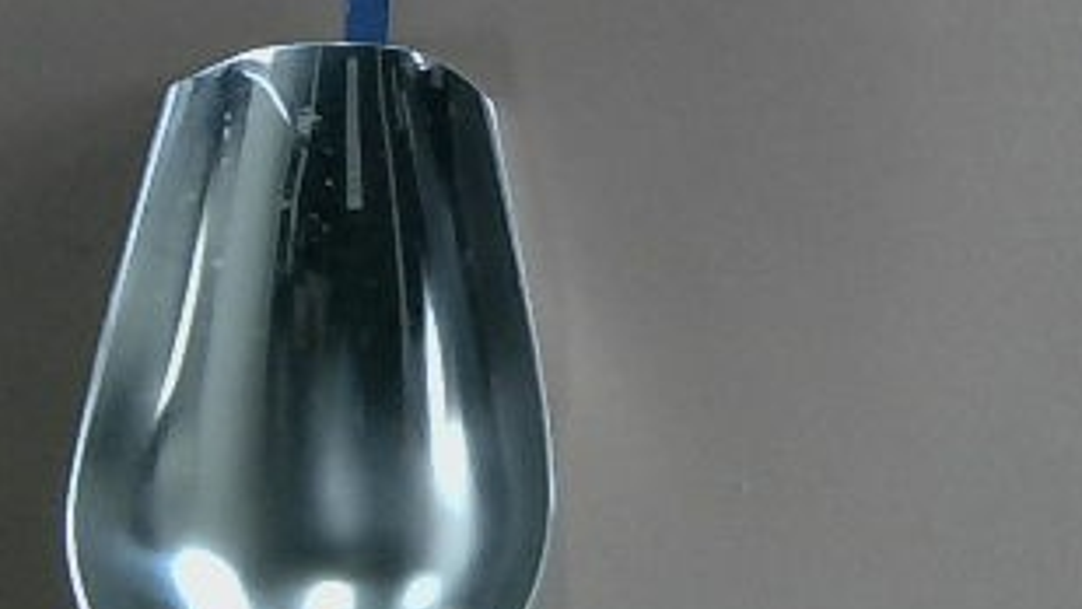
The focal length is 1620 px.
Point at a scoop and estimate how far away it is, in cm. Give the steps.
Position in the image: (309, 498)
Edge pixels: (76, 465), (542, 567)
Apparent size = √((542 − 76)² + (567 − 465)²) = 477 px
True size ≈ 9.8 cm
Depth = focal length × true size / apparent size = 1620 × 9.8 / 477 = 33.3 cm
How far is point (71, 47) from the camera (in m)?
0.370
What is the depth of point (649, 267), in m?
0.368
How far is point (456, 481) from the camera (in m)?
0.338
